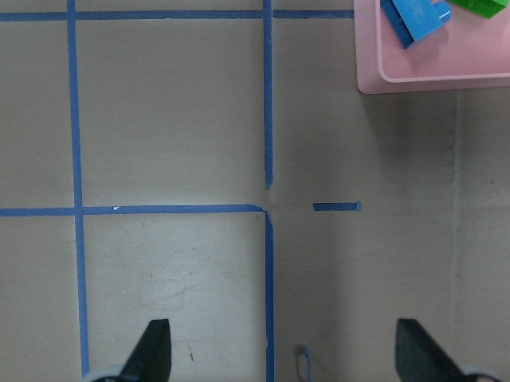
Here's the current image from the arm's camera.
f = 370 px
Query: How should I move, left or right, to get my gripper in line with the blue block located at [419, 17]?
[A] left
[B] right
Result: B
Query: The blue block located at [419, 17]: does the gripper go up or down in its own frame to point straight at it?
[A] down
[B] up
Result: B
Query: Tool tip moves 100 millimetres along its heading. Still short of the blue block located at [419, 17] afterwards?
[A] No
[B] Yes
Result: B
